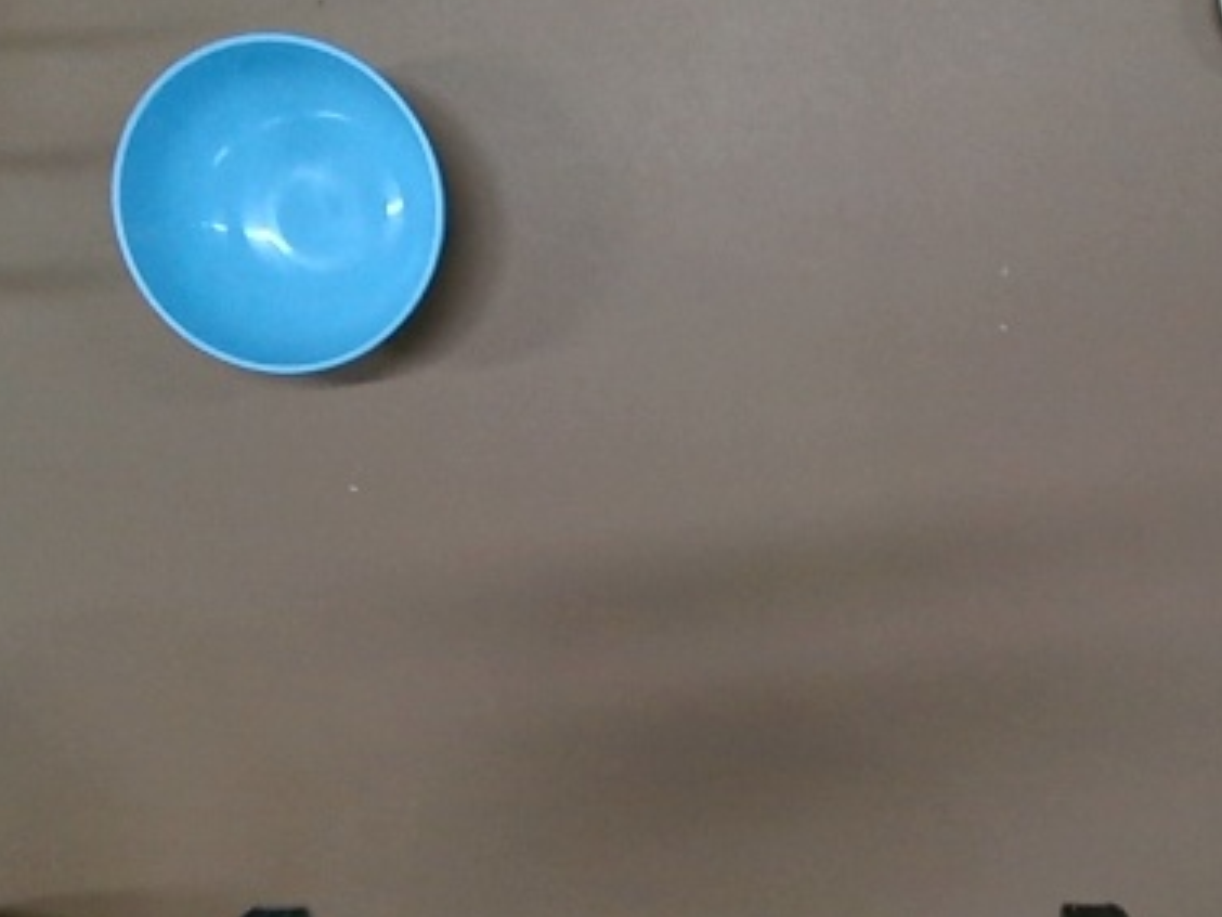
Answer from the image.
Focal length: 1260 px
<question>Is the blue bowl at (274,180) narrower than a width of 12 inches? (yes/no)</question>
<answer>yes</answer>
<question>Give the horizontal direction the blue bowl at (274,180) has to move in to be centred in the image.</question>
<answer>right</answer>
